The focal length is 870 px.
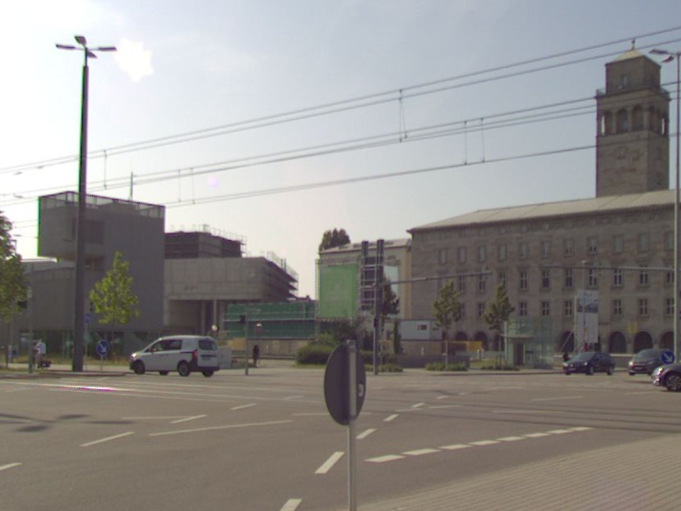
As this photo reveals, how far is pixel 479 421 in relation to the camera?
51.1 feet

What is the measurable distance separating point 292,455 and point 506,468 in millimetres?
2755

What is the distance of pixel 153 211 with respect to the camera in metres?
76.5

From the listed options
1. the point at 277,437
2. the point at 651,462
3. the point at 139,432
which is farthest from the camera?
the point at 139,432

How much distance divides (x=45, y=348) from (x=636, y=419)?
3997cm

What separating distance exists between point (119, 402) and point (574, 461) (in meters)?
12.9

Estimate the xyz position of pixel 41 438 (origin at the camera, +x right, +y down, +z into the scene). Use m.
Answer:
(-4.40, 2.62, 12.68)

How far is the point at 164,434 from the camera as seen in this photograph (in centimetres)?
1332

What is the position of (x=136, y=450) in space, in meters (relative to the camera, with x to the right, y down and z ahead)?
(-2.68, 2.50, 11.31)

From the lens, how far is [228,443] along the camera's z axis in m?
12.2

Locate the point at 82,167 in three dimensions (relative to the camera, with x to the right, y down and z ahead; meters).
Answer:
(-11.52, -3.78, 39.25)

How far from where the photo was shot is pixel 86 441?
12278 millimetres

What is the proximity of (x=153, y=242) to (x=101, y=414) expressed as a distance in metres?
60.9

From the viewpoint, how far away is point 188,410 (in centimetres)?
1766

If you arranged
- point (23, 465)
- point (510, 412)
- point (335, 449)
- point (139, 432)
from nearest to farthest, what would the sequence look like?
point (23, 465) < point (335, 449) < point (139, 432) < point (510, 412)

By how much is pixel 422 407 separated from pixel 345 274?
5235 cm

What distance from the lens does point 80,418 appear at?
51.5 feet

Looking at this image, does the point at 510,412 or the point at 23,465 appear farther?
the point at 510,412

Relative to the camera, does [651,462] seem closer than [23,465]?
Yes

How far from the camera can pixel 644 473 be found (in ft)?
27.5

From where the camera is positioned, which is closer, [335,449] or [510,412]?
[335,449]

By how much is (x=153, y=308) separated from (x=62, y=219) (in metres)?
10.8

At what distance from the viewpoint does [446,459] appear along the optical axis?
1042 cm
